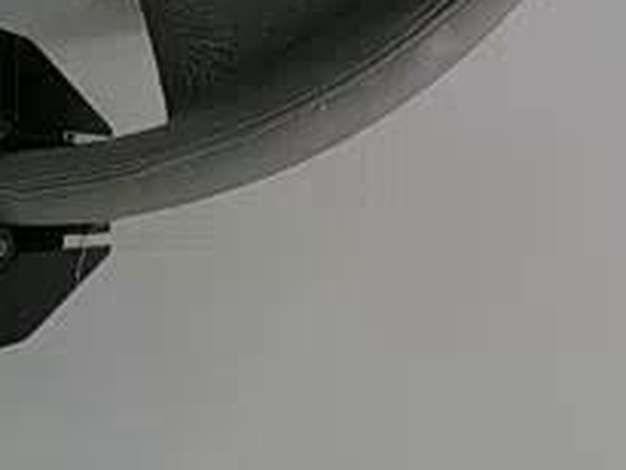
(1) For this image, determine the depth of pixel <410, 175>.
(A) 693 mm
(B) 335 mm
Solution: B
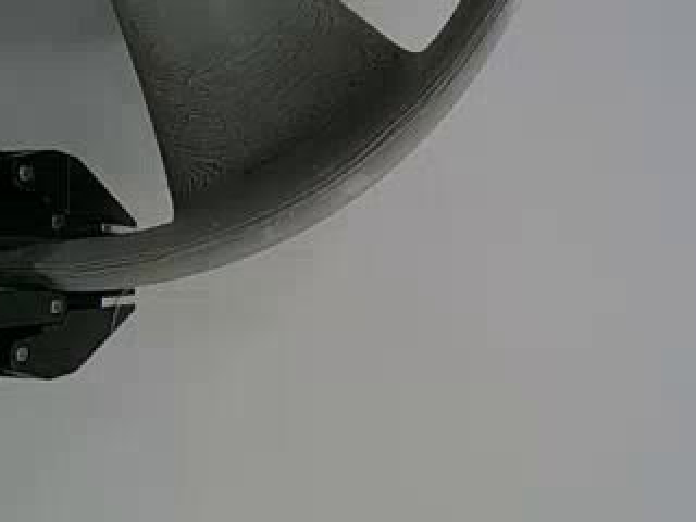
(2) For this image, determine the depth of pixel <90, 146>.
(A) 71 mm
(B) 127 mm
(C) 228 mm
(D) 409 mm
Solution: C
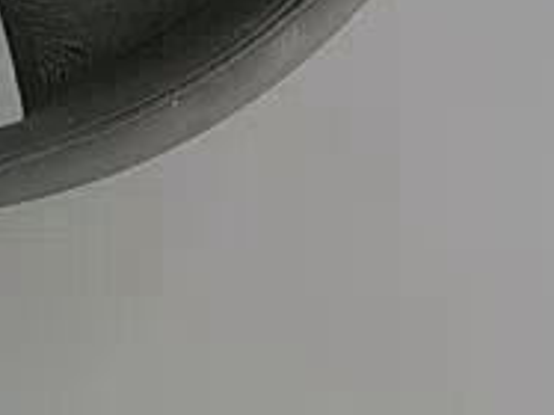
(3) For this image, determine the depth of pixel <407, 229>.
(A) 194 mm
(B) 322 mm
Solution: B
